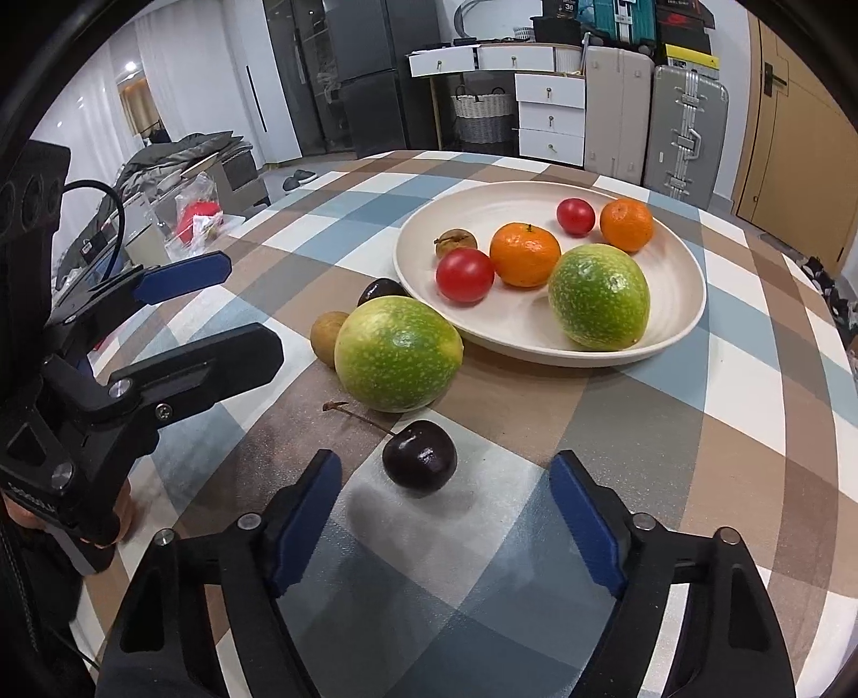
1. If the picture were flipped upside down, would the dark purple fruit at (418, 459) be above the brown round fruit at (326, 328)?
yes
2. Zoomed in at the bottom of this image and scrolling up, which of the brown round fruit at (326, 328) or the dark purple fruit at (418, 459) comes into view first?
the dark purple fruit
